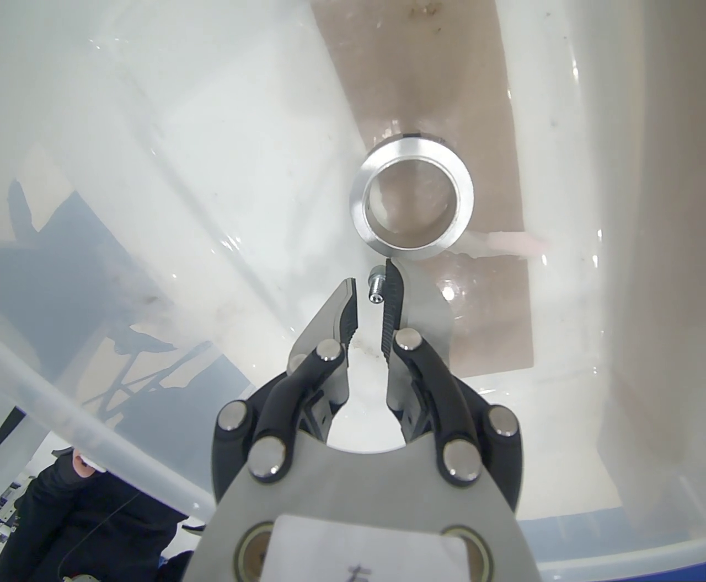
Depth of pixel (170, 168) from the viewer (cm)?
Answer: The distance from the camera to pixel (170, 168) is 12.2 cm.
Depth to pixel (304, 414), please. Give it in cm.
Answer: Looking through the camera, pixel (304, 414) is about 7.2 cm away.
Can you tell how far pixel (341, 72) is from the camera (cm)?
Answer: Pixel (341, 72) is at a depth of 9.9 cm.
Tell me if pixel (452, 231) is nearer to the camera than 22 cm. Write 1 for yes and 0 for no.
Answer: 1
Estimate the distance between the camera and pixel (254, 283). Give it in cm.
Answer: Pixel (254, 283) has a depth from the camera of 15.5 cm.
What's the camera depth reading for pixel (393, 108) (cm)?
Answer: The depth of pixel (393, 108) is 10.4 cm.
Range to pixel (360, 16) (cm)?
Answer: The photo places pixel (360, 16) at a depth of 8.9 cm.
